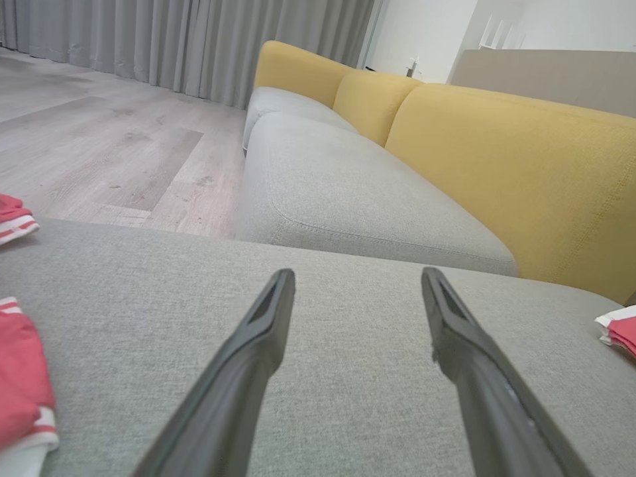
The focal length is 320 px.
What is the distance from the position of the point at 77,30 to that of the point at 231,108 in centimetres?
133.1

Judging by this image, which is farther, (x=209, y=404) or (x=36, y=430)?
(x=36, y=430)

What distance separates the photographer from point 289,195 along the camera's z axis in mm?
575

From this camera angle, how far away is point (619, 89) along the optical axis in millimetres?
820

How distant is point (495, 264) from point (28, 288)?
2.179 feet

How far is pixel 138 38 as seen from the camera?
2.963m

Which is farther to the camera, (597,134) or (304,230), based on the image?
(597,134)

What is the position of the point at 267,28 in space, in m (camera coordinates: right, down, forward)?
(-0.456, -1.919, 3.076)

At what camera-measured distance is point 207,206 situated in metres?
1.219

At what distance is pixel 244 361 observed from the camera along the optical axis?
71 millimetres

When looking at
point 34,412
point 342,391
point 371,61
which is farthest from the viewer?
point 371,61

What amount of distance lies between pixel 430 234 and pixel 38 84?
2587mm

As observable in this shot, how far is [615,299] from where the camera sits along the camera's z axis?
0.665 m

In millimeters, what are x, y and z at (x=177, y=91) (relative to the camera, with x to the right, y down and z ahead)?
(-1277, -1354, 3165)

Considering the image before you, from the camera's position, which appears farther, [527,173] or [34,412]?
[527,173]

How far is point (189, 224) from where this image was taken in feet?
3.534

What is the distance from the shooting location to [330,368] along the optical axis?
0.196 metres

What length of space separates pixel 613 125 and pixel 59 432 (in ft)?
2.889

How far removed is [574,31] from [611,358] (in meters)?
1.602

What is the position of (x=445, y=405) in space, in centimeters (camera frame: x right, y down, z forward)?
(7.9, 10.4, 18.8)

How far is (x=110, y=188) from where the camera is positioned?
115.8 centimetres

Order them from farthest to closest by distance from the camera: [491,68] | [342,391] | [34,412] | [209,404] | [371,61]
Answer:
[371,61] > [491,68] > [342,391] > [34,412] > [209,404]

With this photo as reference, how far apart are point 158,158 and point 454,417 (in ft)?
5.325
